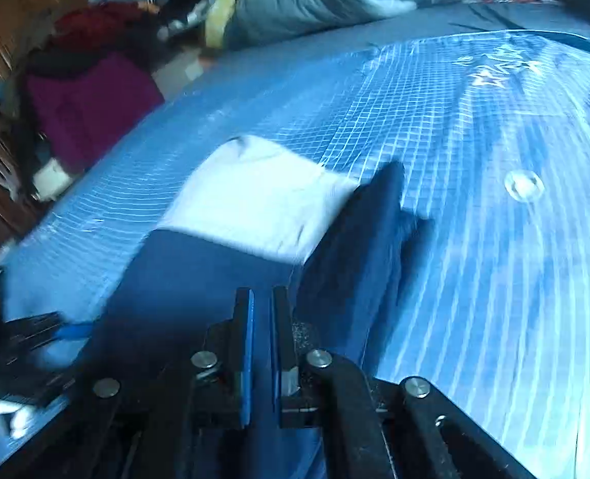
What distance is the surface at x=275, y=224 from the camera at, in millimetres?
It's about 262 mm away.

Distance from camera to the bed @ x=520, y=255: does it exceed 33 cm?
no

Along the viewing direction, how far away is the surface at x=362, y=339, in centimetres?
Looks like 17.5 cm.

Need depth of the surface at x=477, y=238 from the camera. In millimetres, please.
I'd say 223 mm.

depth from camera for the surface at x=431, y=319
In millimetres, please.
Looks like 197 mm.

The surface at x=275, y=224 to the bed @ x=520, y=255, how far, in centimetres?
Around 20.2 cm, point to point.

